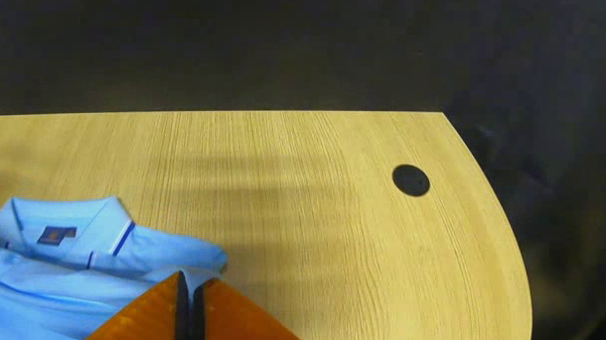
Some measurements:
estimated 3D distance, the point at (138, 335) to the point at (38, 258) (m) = 0.230
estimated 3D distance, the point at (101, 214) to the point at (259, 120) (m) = 0.231
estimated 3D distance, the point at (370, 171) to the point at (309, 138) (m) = 0.088
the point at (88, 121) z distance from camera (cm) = 34.5
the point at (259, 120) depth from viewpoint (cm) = 40.0
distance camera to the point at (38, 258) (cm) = 21.2
